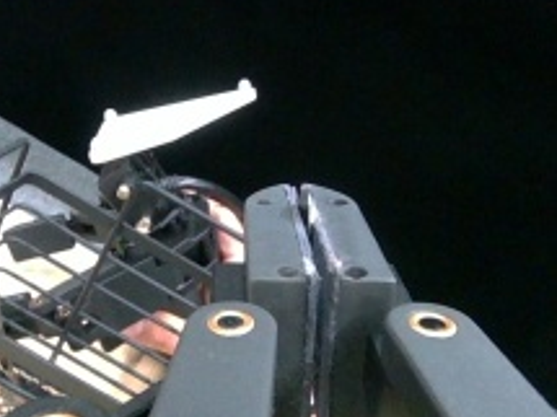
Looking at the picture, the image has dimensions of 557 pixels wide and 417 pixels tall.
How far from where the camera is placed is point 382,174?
1.219 m

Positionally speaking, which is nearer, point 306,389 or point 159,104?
point 306,389

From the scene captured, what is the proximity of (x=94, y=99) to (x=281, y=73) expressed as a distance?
0.450 m

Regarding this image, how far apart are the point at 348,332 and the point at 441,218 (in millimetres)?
1199

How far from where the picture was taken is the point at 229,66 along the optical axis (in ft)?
3.881

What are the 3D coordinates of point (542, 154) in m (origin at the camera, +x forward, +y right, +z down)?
(1.139, 0.521, -0.108)

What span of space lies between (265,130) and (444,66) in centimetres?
38.7

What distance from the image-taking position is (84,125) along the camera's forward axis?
131.8 cm

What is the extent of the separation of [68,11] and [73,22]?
0.079 ft

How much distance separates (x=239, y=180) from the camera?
50.93 inches

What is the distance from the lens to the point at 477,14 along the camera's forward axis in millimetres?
1048

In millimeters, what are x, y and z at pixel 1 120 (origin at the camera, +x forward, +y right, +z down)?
(1477, -758, -240)

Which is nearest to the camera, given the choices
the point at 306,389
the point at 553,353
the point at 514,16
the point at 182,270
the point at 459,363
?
the point at 459,363

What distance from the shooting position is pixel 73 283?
280mm

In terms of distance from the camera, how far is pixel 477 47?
107.4 centimetres

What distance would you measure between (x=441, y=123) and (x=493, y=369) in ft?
3.742

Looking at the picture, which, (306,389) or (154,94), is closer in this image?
(306,389)

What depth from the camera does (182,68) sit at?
1207 mm

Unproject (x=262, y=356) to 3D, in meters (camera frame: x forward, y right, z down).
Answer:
(0.065, -0.002, 0.017)

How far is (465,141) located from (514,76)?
15.2 cm

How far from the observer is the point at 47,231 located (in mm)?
328

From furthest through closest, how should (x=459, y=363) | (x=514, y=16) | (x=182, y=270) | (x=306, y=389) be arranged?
(x=514, y=16) > (x=182, y=270) > (x=306, y=389) > (x=459, y=363)

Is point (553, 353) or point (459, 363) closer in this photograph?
point (459, 363)
